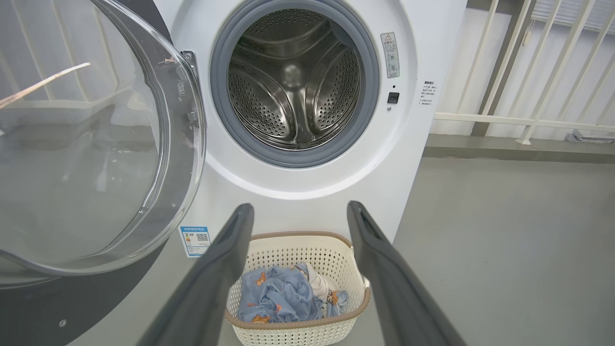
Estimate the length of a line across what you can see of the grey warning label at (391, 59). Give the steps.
True span ≈ 8.1 cm
Edge pixels: (387, 32), (395, 77)
Span in the image = √((395 − 387)² + (77 − 32)²) = 46 px
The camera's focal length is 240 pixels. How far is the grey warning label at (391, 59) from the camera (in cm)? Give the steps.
Depth = focal length × true span ÷ span in the image = 240 × 8.1 ÷ 46 = 42.3 cm
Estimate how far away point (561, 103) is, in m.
1.335
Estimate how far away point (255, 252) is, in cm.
55.9
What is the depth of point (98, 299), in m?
0.245
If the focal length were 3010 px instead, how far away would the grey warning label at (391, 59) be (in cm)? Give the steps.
Depth = focal length × true span ÷ span in the image = 3010 × 8.1 ÷ 46 = 530.0 cm
